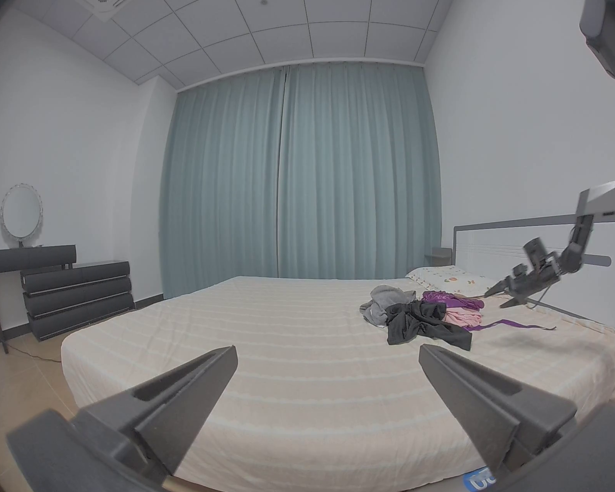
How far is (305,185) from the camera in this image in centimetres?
197.9

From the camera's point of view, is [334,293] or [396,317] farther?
[334,293]

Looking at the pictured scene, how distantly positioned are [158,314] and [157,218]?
6.684ft

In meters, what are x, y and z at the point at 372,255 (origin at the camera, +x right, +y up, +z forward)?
(0.632, -0.087, 1.891)

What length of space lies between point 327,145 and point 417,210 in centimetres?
113.7

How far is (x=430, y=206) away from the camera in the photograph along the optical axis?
71.34 inches

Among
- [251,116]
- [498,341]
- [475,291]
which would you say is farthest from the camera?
[251,116]

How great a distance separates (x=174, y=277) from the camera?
2.289m

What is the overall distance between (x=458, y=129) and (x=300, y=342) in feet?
6.627

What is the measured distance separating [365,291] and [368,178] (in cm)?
119.2

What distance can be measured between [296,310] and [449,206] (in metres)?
1.704

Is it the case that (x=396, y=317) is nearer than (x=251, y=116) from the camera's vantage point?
Yes

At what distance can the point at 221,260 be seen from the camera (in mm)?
2156

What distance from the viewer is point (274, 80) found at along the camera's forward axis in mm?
2005

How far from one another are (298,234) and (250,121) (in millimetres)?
1430

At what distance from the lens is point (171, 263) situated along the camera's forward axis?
7.502ft

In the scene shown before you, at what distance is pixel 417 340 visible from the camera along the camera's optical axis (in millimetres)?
556

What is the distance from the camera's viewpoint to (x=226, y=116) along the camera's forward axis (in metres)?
2.106

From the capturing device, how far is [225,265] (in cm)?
214.9

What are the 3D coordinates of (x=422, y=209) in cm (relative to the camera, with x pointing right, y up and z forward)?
(116.3, 38.5, 181.7)

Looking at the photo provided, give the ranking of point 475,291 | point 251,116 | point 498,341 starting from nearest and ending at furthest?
point 498,341 < point 475,291 < point 251,116

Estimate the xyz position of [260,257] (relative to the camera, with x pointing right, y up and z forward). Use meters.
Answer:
(-0.492, -0.116, 2.073)

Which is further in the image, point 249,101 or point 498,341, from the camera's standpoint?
point 249,101
